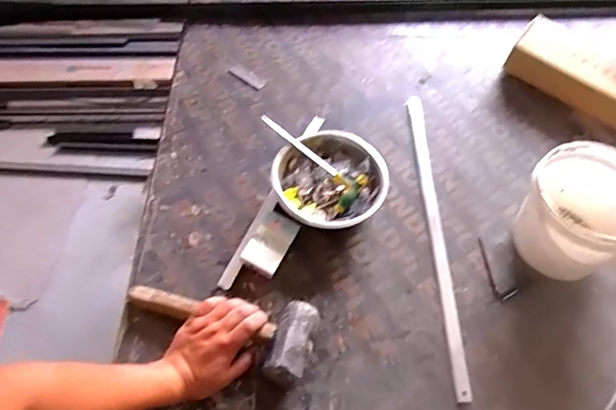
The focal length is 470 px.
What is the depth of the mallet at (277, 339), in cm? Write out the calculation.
Edge pixels: (132, 286), (301, 378)
Physical span ~ 26.3 cm
Span in pixels = sqrt((301 - 132)**2 + (378 - 286)**2) = 192 px
Depth = focal length * physical span / span in pixels = 470 * 26.3 / 192 = 64.4 cm
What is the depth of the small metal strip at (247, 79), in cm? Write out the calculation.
Edge pixels: (231, 67), (263, 87)
Physical span ~ 7.5 cm
Span in pixels = sqrt((263 - 231)**2 + (87 - 67)**2) = 38 px
Depth = focal length * physical span / span in pixels = 470 * 7.5 / 38 = 92.8 cm
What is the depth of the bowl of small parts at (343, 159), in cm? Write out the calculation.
Edge pixels: (270, 179), (389, 179)
Physical span ~ 19.5 cm
Span in pixels = 389 - 270 = 119 px
Depth = focal length * physical span / span in pixels = 470 * 19.5 / 119 = 77.0 cm
